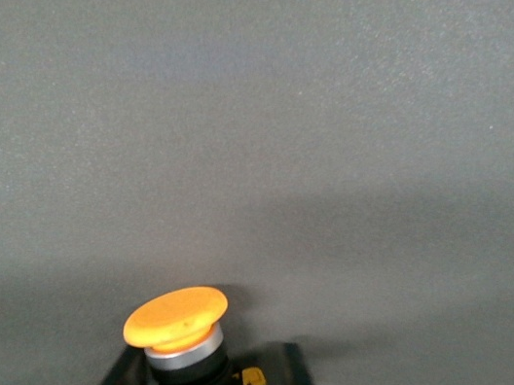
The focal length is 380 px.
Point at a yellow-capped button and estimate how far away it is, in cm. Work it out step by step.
Pixel: (174, 322)
Edge pixels: (126, 341), (226, 301)
Size in the image = √((226 − 126)² + (341 − 301)²) = 108 px
True size ≈ 4.0 cm
Distance = focal length × true size / size in the image = 380 × 4.0 / 108 = 14.1 cm
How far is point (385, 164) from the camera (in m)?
0.152
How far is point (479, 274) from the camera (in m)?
0.159
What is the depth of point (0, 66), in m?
0.144
